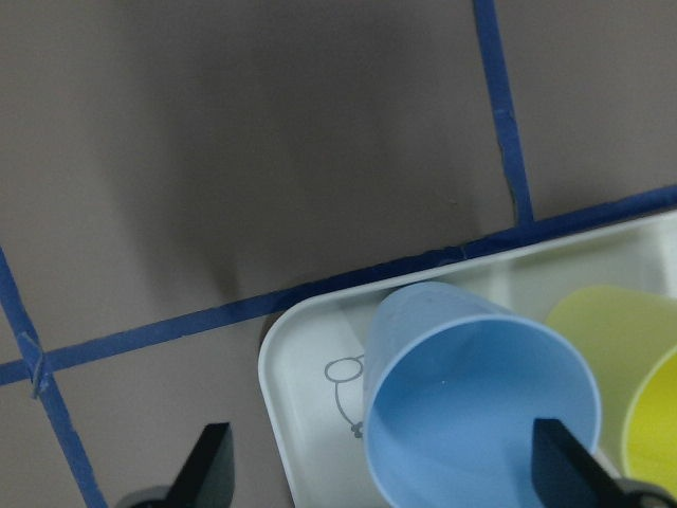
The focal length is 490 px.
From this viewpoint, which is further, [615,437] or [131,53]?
[131,53]

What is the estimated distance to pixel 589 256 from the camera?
0.764 feet

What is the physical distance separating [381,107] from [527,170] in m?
0.074

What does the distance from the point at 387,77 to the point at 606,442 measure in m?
0.165

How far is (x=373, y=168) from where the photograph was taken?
222 millimetres

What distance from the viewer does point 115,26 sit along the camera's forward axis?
20.4 cm

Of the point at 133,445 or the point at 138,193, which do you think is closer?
the point at 138,193

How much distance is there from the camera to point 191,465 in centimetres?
12.1

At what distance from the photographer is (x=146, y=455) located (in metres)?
0.239

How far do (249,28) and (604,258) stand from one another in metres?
0.193

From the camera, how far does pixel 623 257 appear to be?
234mm

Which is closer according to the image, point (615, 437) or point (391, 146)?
point (615, 437)

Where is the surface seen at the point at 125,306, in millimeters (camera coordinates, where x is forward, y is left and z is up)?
(226, 99, -23)

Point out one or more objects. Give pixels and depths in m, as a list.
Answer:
- IKEA cup [475,407]: 0.205 m

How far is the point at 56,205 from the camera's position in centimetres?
21.5

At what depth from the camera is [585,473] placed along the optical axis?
0.374 feet

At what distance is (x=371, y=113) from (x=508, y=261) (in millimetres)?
94

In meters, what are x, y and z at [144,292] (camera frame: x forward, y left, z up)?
(0.225, 0.090, -0.017)
